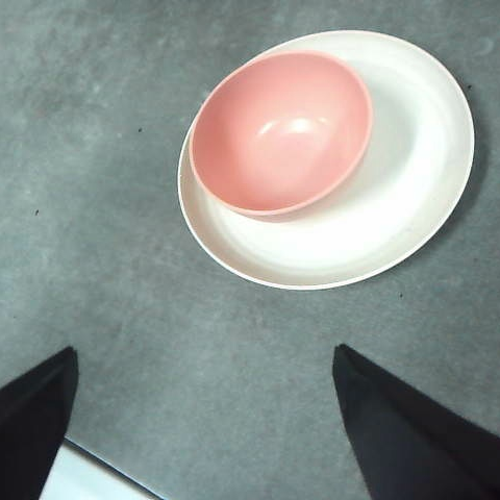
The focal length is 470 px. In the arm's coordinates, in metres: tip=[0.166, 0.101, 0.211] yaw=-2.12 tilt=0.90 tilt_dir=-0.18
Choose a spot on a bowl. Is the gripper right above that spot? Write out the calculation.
Bowl: at (281, 132)
Going straight down, the gripper lands at: (338, 429)
Gap right in the image ≈ -0.017 m
Gap up in the image ≈ 0.222 m
Image right, in the arm's axes = (cos(yaw), sin(yaw)) = (cos(-2.12), sin(-2.12)) = (-0.522, -0.853)
Image up, in the arm's axes = (-sin(yaw), cos(yaw)) = (0.853, -0.522)
Move = gap right × image right + gap up × image up = -0.017 × (-0.522, -0.853) + 0.222 × (0.853, -0.522) = (0.198, -0.101) m
Target = tip + move = (0.166, 0.101) + (0.198, -0.101) = (0.364, 0.000) m
Distance to move = √(0.198² + (-0.101)²) = 0.222 m
Lined up (within 0.02 m)? 0.222 ≥ 0.02, so no
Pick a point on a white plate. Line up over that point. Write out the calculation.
White plate: at (348, 236)
Going straight down, the gripper lands at: (338, 429)
Gap right in the image ≈ 0.021 m
Gap up in the image ≈ 0.122 m
Image right, in the arm's axes = (cos(yaw), sin(yaw)) = (cos(-2.12), sin(-2.12)) = (-0.522, -0.853)
Image up, in the arm's axes = (-sin(yaw), cos(yaw)) = (0.853, -0.522)
Move = gap right × image right + gap up × image up = 0.021 × (-0.522, -0.853) + 0.122 × (0.853, -0.522) = (0.093, -0.082) m
Target = tip + move = (0.166, 0.101) + (0.093, -0.082) = (0.259, 0.019) m
Distance to move = √(0.093² + (-0.082)²) = 0.124 m
Lined up before the move (within 0.02 m)? 0.124 ≥ 0.02, so no
